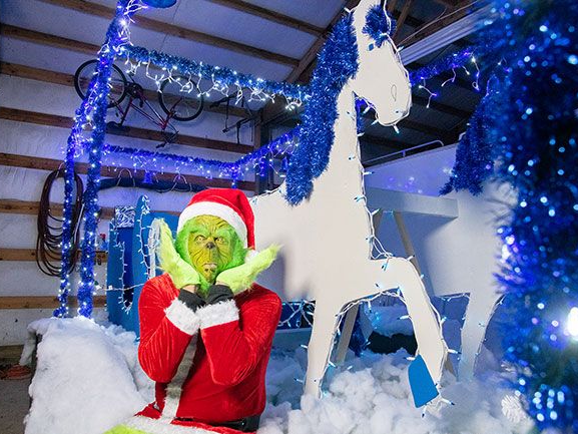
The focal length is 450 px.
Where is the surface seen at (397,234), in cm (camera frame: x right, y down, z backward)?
(65, 10, -269)

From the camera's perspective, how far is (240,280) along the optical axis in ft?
4.67

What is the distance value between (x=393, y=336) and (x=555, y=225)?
264cm

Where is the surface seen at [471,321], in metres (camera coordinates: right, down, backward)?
(0.81, 0.46, -1.96)

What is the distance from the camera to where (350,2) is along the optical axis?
5.64 m

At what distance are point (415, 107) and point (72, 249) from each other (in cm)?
572

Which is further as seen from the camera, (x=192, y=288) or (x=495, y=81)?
(x=495, y=81)

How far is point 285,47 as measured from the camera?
620 cm

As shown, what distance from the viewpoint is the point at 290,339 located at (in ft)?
10.1

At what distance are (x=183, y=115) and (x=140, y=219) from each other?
4211 mm

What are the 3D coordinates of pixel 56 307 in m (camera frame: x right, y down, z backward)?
(-2.91, 1.13, -5.66)

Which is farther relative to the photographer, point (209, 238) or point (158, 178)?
point (158, 178)

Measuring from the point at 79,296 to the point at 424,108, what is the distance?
6294 mm

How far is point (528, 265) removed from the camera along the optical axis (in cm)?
104

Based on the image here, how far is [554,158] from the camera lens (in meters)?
1.03

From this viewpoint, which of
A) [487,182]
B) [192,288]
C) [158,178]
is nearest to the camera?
[192,288]

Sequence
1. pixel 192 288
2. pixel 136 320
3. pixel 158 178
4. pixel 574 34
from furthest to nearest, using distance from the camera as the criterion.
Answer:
pixel 158 178
pixel 136 320
pixel 192 288
pixel 574 34

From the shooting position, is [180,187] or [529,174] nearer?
[529,174]

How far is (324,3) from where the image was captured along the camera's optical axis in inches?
221

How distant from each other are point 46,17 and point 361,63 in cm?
494

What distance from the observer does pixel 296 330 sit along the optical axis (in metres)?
3.14

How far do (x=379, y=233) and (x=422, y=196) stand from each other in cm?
75

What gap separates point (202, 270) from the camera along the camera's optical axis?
1.46m
